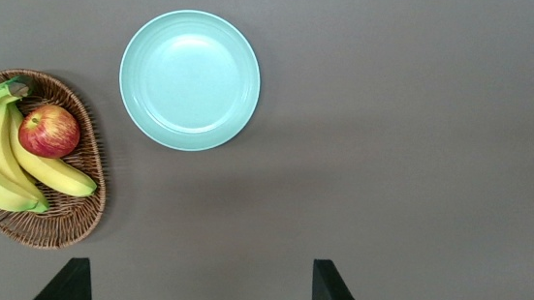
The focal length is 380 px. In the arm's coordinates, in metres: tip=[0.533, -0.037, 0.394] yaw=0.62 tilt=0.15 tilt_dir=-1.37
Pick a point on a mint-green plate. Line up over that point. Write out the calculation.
Mint-green plate: at (190, 76)
Going straight down, the gripper lands at: (236, 107)
Gap right in the image ≈ -0.066 m
Gap up in the image ≈ 0.043 m
Image right, in the arm's axes = (cos(yaw), sin(yaw)) = (cos(0.62), sin(0.62)) = (0.814, 0.581)
Image up, in the arm's axes = (-sin(yaw), cos(yaw)) = (-0.581, 0.814)
Move = gap right · image right + gap up · image up = -0.066 · (0.814, 0.581) + 0.043 · (-0.581, 0.814) = (-0.079, -0.003) m
New position = tip + move = (0.533, -0.037) + (-0.079, -0.003) = (0.454, -0.040) m
Length of the move = √((-0.079)² + (-0.003)²) = 0.079 m
Lined up already (within 0.02 m)? 0.079 ≥ 0.02, so no
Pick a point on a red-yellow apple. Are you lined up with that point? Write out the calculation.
Red-yellow apple: at (50, 130)
Going straight down, the gripper lands at: (236, 107)
Gap right in the image ≈ -0.248 m
Gap up in the image ≈ -0.017 m
Image right, in the arm's axes = (cos(yaw), sin(yaw)) = (cos(0.62), sin(0.62)) = (0.814, 0.581)
Image up, in the arm's axes = (-sin(yaw), cos(yaw)) = (-0.581, 0.814)
Move = gap right · image right + gap up · image up = -0.248 · (0.814, 0.581) + (-0.017) · (-0.581, 0.814) = (-0.192, -0.158) m
New position = tip + move = (0.533, -0.037) + (-0.192, -0.158) = (0.341, -0.195) m
Length of the move = √((-0.192)² + (-0.158)²) = 0.249 m
Lined up (within 0.02 m)? 0.249 ≥ 0.02, so no
